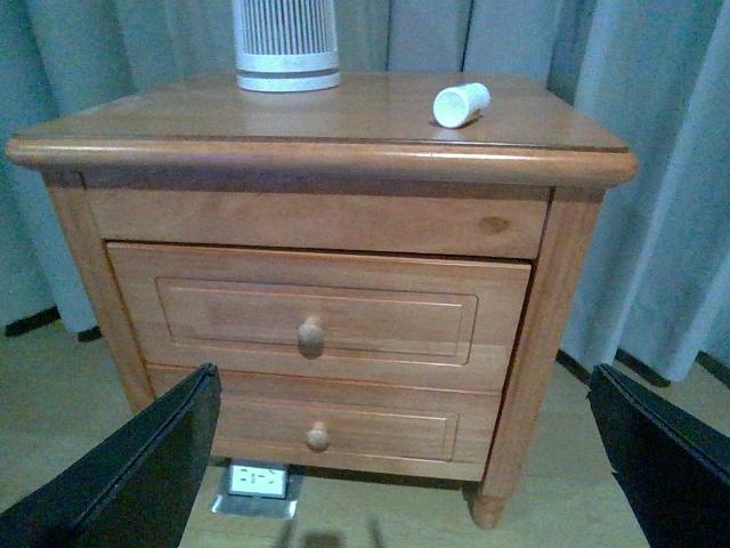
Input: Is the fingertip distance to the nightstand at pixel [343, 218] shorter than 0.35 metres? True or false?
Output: True.
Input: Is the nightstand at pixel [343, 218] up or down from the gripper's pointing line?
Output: Down.
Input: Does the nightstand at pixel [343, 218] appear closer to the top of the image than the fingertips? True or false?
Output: True.
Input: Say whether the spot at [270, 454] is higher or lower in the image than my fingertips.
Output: Lower.
